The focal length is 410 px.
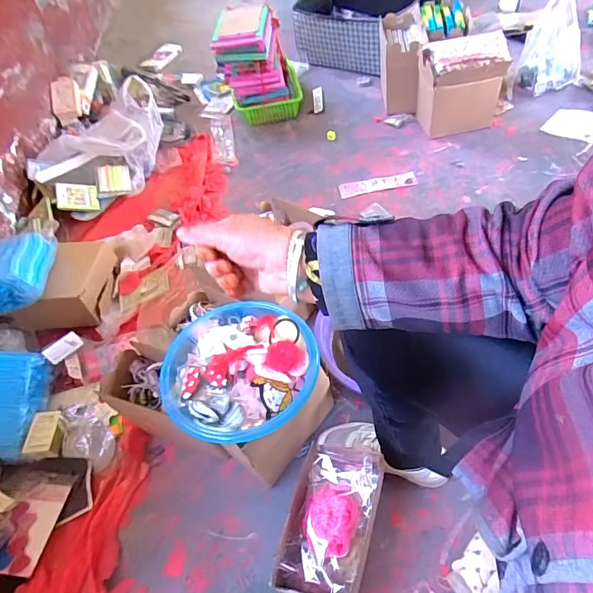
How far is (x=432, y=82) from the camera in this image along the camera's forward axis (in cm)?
124.2

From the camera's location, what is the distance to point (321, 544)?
0.533m

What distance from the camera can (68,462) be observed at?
86.3 centimetres

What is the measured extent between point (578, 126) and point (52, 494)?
1.731 metres

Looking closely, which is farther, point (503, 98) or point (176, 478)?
point (503, 98)

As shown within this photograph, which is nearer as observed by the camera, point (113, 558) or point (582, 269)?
point (582, 269)

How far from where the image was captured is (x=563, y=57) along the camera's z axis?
143.3cm

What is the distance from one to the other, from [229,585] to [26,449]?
1.513ft

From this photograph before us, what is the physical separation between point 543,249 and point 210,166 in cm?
131.0

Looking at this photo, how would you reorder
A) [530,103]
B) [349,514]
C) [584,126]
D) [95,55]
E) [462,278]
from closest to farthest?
[462,278] → [349,514] → [584,126] → [530,103] → [95,55]

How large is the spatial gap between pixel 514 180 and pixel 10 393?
135.4 cm

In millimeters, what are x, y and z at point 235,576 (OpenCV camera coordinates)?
(-93, 465, 671)

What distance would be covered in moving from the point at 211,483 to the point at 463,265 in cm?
67.5

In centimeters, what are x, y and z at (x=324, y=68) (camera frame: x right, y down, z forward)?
(14.5, -95.0, 179.7)

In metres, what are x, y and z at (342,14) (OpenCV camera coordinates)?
(0.230, -1.229, 1.875)

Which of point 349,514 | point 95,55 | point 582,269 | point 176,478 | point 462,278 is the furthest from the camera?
point 95,55

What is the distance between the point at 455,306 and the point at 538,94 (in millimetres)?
1557

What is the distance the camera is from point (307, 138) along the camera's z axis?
4.915ft

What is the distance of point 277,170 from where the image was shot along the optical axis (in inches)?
54.78

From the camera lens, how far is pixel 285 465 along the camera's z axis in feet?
2.505

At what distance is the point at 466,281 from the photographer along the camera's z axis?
318 mm

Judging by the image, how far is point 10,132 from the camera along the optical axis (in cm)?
143.9

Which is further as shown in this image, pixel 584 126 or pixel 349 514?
pixel 584 126
